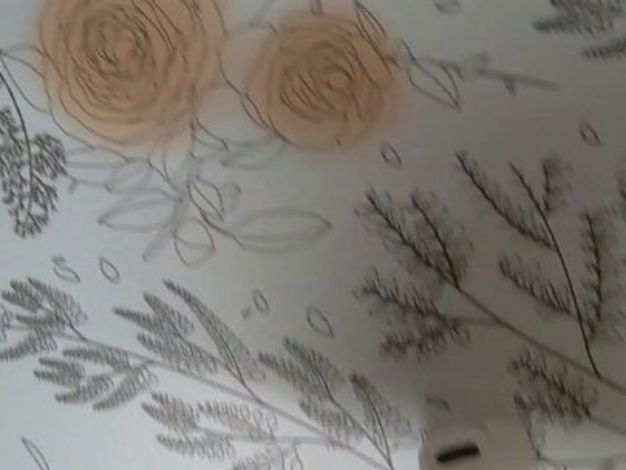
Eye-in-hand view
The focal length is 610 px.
How far is the point at (76, 459) from where the picture was taken?
About 5.5 inches.
How far is the point at (178, 183) from where the picture was taken?
About 5.1 inches.
How far is the point at (340, 314) from where the picture was taken?
About 4.9 inches.
How far is the point at (282, 469) from where the picture was taken?
About 5.1 inches.
